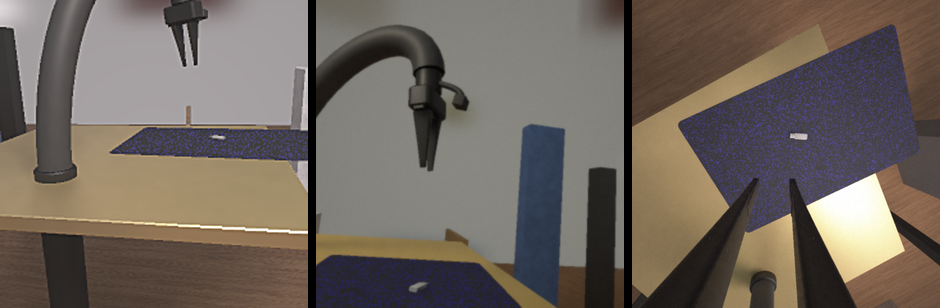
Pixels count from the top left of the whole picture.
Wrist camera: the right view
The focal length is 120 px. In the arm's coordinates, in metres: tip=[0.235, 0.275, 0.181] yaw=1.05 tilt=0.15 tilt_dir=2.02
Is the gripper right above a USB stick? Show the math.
USB stick: pixel (798, 136)
Where the gripper would land: (773, 150)
Error right in the picture ~ 0.069 m
Error up in the picture ~ 0.041 m
Picture right, in the arm's axes = (cos(yaw), sin(yaw)) = (cos(1.05), sin(1.05)) = (0.498, 0.867)
Picture up, in the arm's axes = (-sin(yaw), cos(yaw)) = (-0.867, 0.498)
Move = error right * picture right + error up * picture up = 0.069 * (0.498, 0.867) + 0.041 * (-0.867, 0.498) = (-0.001, 0.080) m
Goal = tip + move = (0.235, 0.275) + (-0.001, 0.080) = (0.234, 0.355) m
Distance to move = sqrt((-0.001)**2 + 0.080**2) = 0.080 m
Lined up (within 0.02 m)? 0.080 >= 0.02, so no
